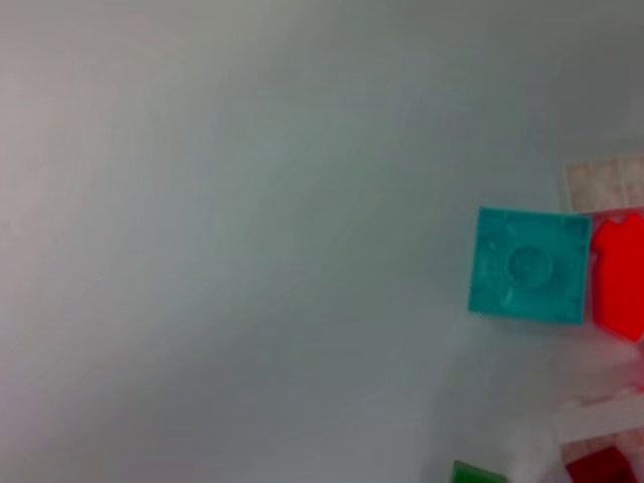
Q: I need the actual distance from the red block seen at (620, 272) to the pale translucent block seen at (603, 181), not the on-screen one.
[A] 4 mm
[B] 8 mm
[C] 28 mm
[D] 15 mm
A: C
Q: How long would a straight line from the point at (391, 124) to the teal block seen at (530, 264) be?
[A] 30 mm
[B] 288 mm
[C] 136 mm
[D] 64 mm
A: D
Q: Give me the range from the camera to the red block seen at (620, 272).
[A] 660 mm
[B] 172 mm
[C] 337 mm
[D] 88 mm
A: B
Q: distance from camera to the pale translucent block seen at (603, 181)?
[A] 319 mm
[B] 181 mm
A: B
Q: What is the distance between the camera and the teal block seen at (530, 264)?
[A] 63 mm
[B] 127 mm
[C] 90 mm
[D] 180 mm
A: D
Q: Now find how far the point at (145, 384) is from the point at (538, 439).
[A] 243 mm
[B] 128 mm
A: B
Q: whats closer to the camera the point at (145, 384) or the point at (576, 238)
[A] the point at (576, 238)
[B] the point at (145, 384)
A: A
